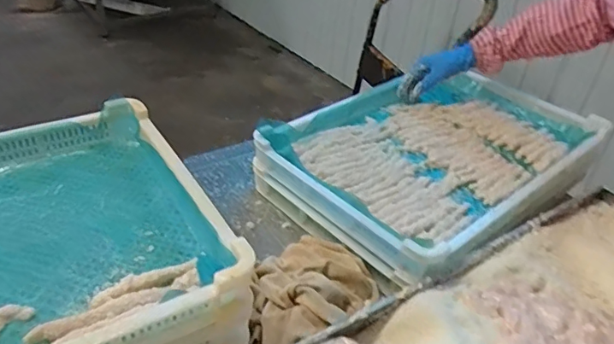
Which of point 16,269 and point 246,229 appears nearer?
point 16,269

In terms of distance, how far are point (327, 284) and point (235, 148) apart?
0.46 metres

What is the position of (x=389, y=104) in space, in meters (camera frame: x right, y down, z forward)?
(0.176, -0.146, 1.144)

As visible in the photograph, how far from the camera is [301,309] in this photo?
2.274 ft

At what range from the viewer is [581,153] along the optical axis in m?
0.98

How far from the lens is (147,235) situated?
0.60m

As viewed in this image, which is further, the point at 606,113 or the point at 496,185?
the point at 606,113

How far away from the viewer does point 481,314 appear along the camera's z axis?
703 millimetres

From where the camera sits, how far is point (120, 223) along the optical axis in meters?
0.61

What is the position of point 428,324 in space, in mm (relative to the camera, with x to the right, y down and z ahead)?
(155, 196, 688)

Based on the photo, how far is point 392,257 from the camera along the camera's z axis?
2.563 ft

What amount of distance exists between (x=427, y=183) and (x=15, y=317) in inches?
26.32

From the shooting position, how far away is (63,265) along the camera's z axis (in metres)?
0.54

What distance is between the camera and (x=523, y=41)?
105.4 centimetres

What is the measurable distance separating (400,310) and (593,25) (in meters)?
0.66

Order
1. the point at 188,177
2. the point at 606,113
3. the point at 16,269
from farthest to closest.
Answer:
the point at 606,113 > the point at 188,177 > the point at 16,269

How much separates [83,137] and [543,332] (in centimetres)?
66.3

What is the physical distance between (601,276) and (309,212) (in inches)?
17.13

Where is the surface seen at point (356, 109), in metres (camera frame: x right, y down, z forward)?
(0.101, -0.130, 1.096)

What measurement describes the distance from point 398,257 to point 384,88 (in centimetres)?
48.8

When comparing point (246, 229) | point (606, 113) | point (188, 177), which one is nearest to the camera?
point (188, 177)

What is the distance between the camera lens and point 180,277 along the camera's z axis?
53.8cm

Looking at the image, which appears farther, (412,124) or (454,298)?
(412,124)
